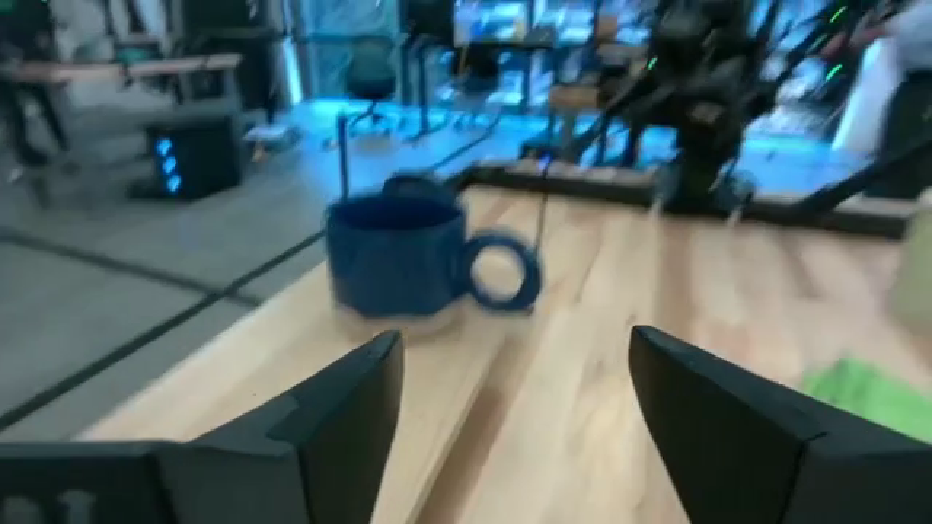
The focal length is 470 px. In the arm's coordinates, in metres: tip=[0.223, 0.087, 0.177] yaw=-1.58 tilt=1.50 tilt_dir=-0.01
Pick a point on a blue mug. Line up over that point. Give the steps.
Blue mug: pixel (415, 262)
Spot straight below the gripper: below the image
Error right in the image: about -0.048 m
Error up in the image: about 0.203 m
Image right, in the arm's axes = (cos(yaw), sin(yaw)) = (cos(-1.58), sin(-1.58)) = (-0.009, -1.000)
Image up, in the arm's axes = (-sin(yaw), cos(yaw)) = (1.000, -0.009)
Move = error right * image right + error up * image up = -0.048 * (-0.009, -1.000) + 0.203 * (1.000, -0.009) = (0.203, 0.046) m
Target = tip + move = (0.223, 0.087) + (0.203, 0.046) = (0.426, 0.133) m
Distance to move = sqrt(0.203^2 + 0.046^2) = 0.208 m
Lined up to begin with (within 0.02 m)? 0.208 >= 0.02, so no
